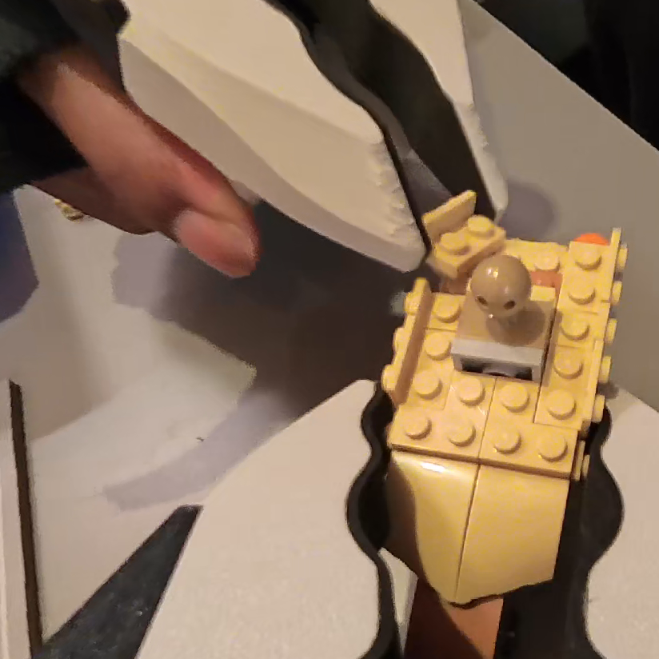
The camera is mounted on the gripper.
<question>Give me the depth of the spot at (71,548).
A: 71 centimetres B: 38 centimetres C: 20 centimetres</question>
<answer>C: 20 centimetres</answer>
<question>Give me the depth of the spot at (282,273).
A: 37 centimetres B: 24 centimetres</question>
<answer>B: 24 centimetres</answer>
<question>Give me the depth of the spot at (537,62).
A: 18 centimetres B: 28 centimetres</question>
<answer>B: 28 centimetres</answer>
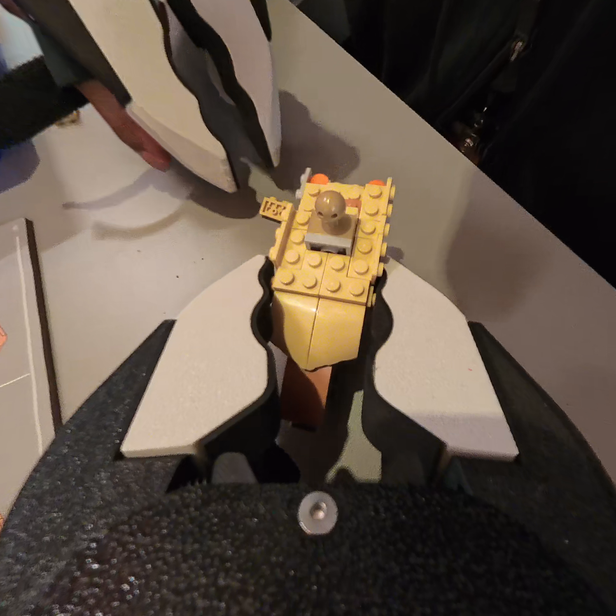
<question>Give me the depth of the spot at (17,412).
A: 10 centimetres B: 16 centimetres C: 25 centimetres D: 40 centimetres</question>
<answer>B: 16 centimetres</answer>
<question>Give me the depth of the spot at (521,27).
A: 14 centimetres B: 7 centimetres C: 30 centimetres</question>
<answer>A: 14 centimetres</answer>
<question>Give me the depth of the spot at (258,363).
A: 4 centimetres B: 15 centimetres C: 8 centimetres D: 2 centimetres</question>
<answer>C: 8 centimetres</answer>
